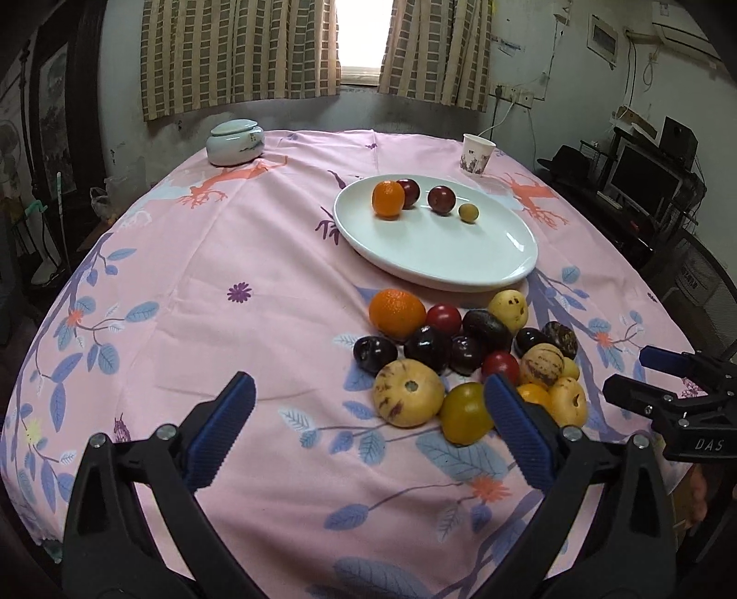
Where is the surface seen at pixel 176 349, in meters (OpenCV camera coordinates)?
(-0.163, 0.048, 0.198)

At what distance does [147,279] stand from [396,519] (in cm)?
32.7

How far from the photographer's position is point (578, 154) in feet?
3.113

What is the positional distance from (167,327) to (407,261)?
0.821 feet

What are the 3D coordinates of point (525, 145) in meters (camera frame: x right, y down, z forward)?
(0.802, -0.750, 1.148)

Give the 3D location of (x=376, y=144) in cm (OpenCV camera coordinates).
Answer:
(1.8, -35.0, 60.9)

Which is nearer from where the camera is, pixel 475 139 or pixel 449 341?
pixel 449 341

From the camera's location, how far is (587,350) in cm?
22.7

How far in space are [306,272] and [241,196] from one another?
224mm

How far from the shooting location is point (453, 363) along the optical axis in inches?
7.92

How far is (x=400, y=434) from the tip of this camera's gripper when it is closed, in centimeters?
7.2

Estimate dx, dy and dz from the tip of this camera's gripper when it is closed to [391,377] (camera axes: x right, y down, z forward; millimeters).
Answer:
(15, 18, 41)

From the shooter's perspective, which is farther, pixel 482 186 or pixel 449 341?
pixel 482 186

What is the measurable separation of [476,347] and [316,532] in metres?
0.169

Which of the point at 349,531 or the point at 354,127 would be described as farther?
the point at 354,127

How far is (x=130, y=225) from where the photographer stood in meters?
0.318

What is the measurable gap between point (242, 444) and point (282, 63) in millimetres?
1118

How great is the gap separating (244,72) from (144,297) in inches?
40.71

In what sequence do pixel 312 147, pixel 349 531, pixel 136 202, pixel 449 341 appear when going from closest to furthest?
1. pixel 349 531
2. pixel 449 341
3. pixel 136 202
4. pixel 312 147

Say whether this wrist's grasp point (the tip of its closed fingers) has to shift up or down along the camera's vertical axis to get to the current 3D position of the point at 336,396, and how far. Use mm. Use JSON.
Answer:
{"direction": "down", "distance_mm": 38}

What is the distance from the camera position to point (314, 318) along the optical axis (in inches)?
9.41

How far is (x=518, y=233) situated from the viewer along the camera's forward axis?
34.0 centimetres

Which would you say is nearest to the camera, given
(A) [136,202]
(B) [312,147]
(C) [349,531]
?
(C) [349,531]

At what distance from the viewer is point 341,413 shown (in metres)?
0.178

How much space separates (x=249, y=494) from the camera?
0.127 m

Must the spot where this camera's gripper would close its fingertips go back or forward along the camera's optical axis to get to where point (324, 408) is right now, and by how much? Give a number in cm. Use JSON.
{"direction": "forward", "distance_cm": 4.9}

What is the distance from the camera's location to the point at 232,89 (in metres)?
0.842
